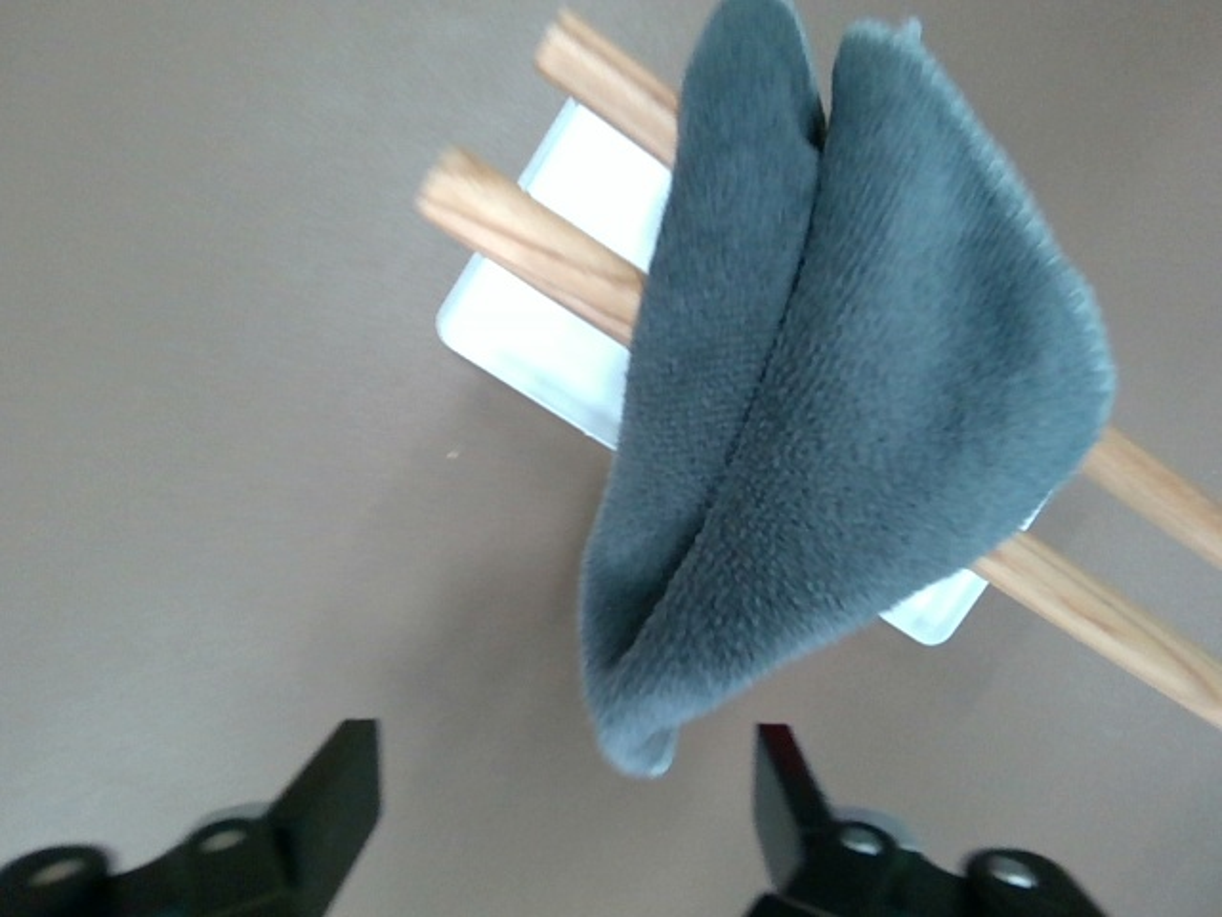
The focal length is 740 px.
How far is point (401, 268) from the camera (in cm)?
26.6
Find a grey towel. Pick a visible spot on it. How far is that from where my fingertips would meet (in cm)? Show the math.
Where the fingertips would meet: at (570, 746), depth ≈ 16.4 cm
Grey towel: at (841, 400), depth ≈ 12.1 cm
Forward = object depth - fingertip depth = 12.1 - 16.4 = -4.3 cm
Right of the fingertips ≈ 4.7 cm
Down from the fingertips ≈ -7.3 cm
Straight-line distance = √(forward² + right² + down²) = √((-4.3)² + 4.7² + (-7.3)²) = 9.7 cm
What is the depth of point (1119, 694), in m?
0.337
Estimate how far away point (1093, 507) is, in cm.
31.8
